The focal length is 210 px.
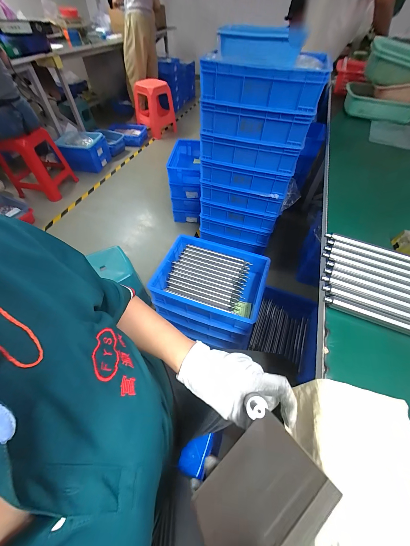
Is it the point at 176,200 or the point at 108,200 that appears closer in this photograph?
the point at 176,200

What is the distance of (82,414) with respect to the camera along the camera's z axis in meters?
0.161

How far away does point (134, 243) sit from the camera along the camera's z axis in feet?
4.916

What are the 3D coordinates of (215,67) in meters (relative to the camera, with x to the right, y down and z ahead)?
(0.032, -0.645, 0.659)

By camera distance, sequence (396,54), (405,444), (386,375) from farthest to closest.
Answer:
(396,54) → (386,375) → (405,444)

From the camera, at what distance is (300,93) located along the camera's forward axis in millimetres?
608

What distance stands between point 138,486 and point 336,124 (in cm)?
122.9

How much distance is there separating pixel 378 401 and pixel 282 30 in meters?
0.865

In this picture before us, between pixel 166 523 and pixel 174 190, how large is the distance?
1.400 m

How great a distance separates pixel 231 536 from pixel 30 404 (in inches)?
6.58

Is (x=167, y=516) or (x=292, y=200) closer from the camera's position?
(x=167, y=516)

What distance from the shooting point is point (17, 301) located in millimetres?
159

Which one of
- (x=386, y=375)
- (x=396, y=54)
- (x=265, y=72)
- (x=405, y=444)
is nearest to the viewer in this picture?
(x=405, y=444)

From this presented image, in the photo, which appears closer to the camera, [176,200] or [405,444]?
[405,444]

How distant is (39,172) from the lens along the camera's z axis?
5.018 feet

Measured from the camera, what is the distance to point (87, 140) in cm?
186.0

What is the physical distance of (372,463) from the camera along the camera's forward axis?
24.0 centimetres

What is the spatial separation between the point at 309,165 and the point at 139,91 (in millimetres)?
1963

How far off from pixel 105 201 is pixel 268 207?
55.67 inches

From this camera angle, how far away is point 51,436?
0.142 metres

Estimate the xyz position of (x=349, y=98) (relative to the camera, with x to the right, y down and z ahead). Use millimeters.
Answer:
(565, -686, 824)

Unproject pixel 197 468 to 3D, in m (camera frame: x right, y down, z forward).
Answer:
(-0.016, 0.403, 0.433)

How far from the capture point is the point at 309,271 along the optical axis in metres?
1.173
